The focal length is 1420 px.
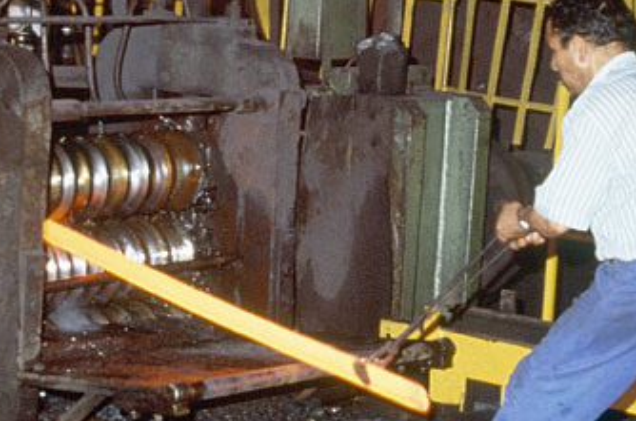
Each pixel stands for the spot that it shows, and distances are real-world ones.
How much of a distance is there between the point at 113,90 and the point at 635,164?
116 inches

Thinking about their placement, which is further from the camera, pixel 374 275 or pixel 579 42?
pixel 374 275

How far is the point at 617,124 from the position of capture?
16.0ft

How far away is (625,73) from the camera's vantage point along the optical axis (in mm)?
5038

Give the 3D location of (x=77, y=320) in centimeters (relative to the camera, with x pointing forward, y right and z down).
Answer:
(631, -107, 49)

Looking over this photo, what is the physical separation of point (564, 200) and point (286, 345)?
1433 millimetres

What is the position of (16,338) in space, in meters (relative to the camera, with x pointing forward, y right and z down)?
(5.63, -1.20, 0.51)

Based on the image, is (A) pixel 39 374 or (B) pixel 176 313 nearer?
(A) pixel 39 374

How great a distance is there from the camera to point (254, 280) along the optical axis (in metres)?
6.71

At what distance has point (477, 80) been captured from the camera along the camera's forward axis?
1087cm

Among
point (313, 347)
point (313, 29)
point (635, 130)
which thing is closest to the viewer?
point (635, 130)

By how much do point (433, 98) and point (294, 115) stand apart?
718mm

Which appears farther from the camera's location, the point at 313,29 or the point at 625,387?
the point at 313,29

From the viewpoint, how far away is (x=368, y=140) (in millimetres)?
6705

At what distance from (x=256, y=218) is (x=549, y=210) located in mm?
1990

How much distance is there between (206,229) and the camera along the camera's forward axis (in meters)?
6.74

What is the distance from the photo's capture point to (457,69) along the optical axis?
10649mm

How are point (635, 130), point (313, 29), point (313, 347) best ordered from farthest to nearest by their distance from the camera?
point (313, 29), point (313, 347), point (635, 130)

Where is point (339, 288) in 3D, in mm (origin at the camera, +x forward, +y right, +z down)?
(6757, 102, 368)

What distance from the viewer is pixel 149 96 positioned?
695 centimetres

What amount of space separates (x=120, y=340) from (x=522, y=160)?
10.5 ft

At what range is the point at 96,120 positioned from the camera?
21.9 feet

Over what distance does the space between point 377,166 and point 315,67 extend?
252 cm
